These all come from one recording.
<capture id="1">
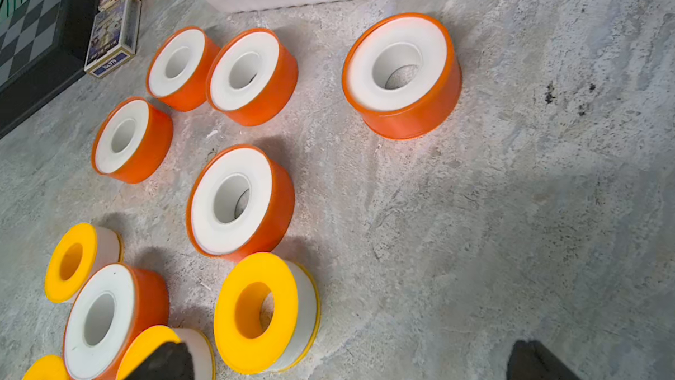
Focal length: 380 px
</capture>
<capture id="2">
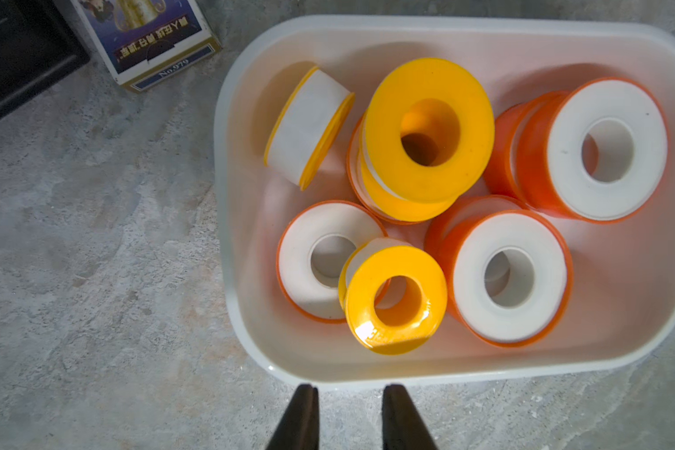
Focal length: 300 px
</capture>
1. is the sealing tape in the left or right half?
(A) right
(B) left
A
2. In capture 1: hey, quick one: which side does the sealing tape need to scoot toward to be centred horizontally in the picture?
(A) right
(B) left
A
